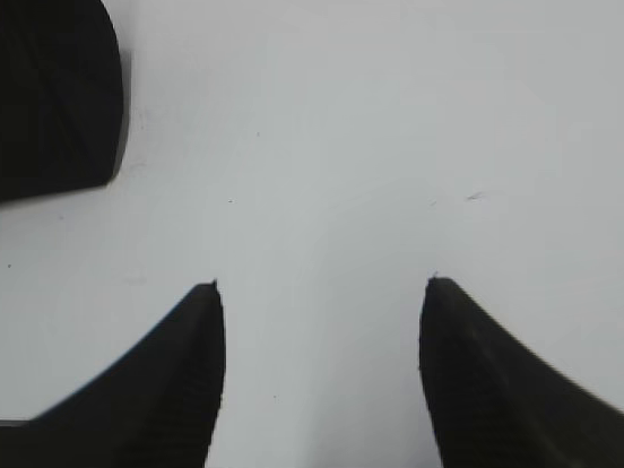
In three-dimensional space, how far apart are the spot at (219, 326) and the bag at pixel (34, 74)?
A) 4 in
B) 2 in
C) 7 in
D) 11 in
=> D)
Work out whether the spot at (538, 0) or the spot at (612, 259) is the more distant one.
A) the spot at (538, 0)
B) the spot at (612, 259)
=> A)
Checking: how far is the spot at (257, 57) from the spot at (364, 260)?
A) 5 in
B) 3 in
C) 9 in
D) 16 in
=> C)
